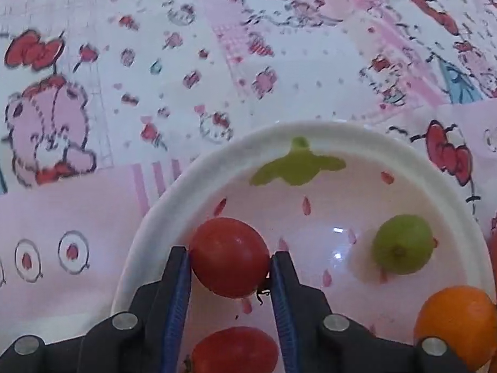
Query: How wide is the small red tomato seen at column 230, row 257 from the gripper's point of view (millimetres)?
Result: I'd put it at 31 millimetres.
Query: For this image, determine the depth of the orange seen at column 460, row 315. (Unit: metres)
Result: Roughly 0.101 metres from the viewpoint.
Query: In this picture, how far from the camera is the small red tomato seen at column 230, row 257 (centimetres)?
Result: Somewhere near 11.4 centimetres.
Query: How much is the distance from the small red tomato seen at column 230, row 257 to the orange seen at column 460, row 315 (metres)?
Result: 0.098 metres or so.
